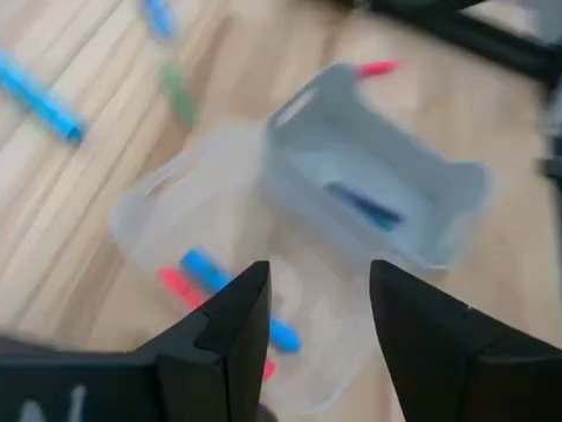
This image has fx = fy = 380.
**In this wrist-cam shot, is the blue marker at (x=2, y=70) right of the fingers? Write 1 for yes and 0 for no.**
0

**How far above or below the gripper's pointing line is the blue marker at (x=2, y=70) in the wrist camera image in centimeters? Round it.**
6 up

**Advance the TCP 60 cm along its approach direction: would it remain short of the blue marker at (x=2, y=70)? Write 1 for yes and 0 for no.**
0

